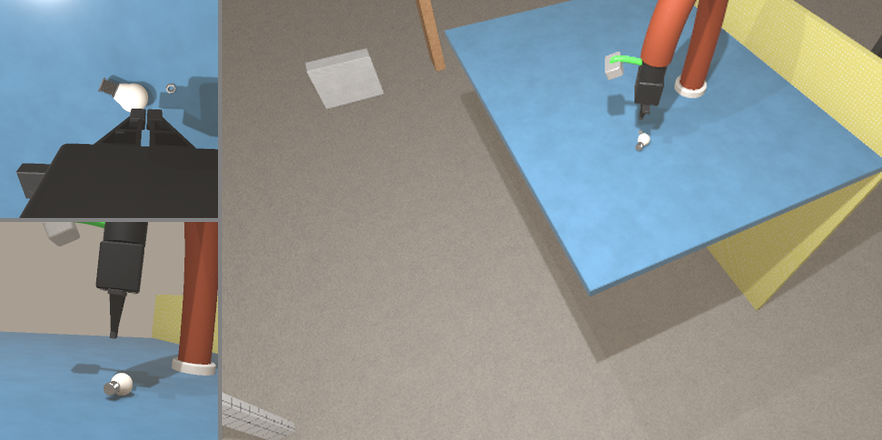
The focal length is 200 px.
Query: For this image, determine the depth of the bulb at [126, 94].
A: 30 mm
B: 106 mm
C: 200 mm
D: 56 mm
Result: C
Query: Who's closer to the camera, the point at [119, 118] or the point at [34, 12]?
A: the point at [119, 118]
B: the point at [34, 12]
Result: B
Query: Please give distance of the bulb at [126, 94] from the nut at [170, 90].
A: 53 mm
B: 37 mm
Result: A
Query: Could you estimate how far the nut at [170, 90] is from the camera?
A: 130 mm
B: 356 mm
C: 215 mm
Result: C
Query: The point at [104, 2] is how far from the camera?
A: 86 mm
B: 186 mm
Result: B
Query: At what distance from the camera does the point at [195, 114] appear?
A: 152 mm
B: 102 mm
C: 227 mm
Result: C
